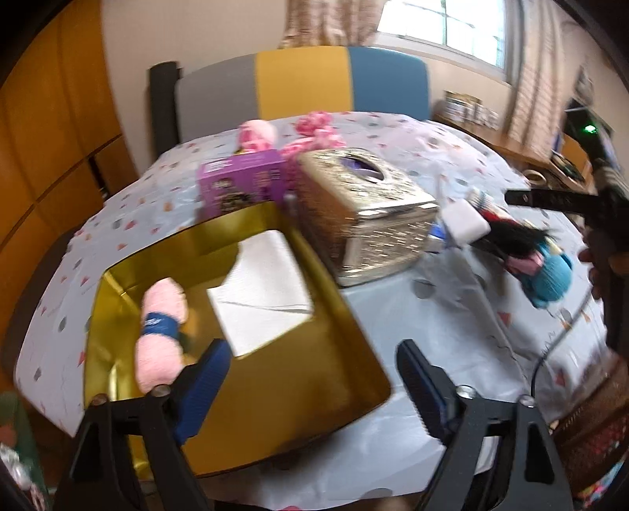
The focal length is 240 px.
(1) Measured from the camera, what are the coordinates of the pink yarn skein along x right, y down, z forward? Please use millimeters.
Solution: (-144, 61, 191)
